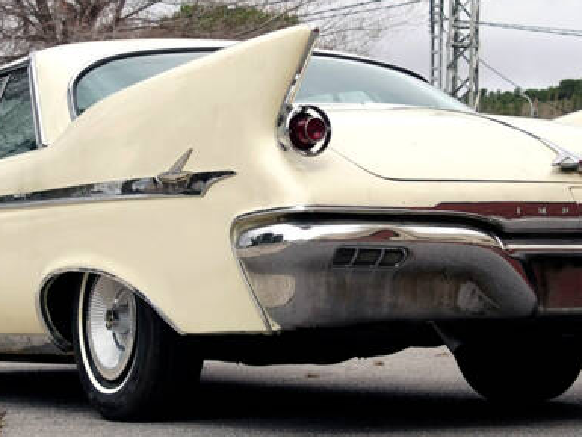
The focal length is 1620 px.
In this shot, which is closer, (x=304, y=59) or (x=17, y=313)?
(x=304, y=59)

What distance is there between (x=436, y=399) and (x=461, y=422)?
1.11m

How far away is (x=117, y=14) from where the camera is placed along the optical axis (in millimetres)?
25328

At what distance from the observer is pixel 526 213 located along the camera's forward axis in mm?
5187

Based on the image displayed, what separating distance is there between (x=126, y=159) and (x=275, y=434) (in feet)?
3.59

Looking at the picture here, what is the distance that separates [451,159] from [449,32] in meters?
29.1

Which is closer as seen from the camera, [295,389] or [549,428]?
[549,428]

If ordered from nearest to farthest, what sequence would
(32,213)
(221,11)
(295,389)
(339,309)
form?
(339,309), (32,213), (295,389), (221,11)

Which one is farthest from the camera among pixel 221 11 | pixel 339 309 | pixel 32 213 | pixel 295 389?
pixel 221 11

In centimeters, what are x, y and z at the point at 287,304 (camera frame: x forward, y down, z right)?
(503, 27, -1)

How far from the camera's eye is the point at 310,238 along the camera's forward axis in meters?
4.92

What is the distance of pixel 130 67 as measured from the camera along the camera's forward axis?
655 cm

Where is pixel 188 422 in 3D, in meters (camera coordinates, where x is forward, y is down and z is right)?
(5.87, 0.74, -0.37)

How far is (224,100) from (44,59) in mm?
1647

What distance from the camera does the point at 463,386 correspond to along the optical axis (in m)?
7.78

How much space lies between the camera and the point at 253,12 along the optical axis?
25290 millimetres

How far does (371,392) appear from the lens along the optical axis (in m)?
7.46

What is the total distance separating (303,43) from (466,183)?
2.26 ft

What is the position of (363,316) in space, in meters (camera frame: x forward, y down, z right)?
(5.03, 0.30, 0.23)

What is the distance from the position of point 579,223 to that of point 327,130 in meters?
0.89

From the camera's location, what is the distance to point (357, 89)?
623 cm

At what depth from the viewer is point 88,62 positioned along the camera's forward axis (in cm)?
658

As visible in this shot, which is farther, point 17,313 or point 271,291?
point 17,313
